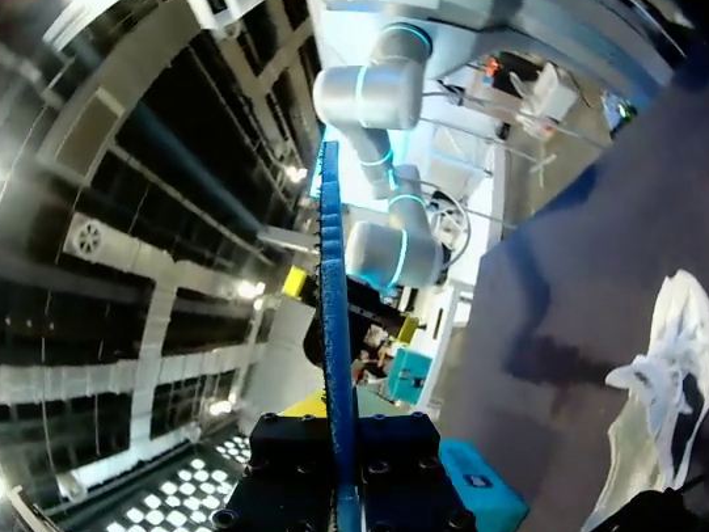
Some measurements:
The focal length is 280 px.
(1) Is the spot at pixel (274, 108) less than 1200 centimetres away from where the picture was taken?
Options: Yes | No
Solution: Yes
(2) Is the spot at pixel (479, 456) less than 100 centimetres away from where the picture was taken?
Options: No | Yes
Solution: Yes
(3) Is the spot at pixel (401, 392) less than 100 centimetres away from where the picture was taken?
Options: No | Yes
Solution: No
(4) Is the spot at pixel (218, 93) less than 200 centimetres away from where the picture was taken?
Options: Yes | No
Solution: No
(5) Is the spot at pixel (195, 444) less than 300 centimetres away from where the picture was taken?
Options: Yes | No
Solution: No
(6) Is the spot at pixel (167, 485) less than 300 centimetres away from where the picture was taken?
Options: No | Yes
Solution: No
